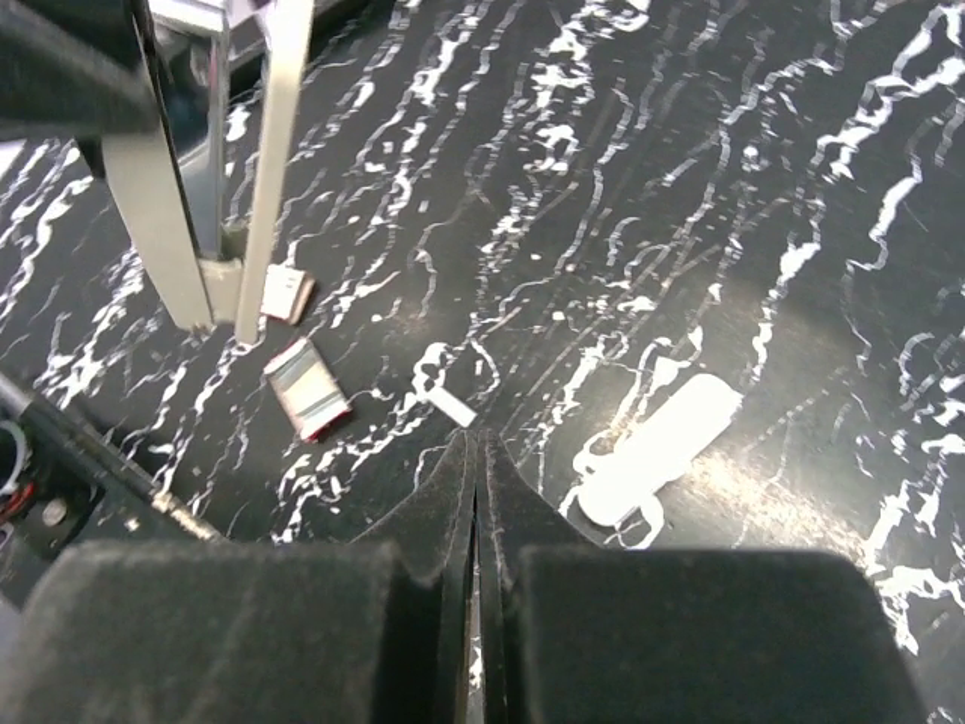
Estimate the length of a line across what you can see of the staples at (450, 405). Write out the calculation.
Actual size ~ 3.9 cm
Opposite edges: (429, 389), (472, 422)
Size in pixels = sqrt((472 - 429)**2 + (422 - 389)**2) = 54 px
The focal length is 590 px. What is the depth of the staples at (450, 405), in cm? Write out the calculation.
Depth = focal length * actual size / size in pixels = 590 * 3.9 / 54 = 42.6 cm
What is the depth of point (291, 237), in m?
0.486
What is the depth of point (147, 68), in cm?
14.2
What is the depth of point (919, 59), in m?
0.389
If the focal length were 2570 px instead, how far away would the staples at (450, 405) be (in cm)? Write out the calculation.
Depth = focal length * actual size / size in pixels = 2570 * 3.9 / 54 = 185.6 cm
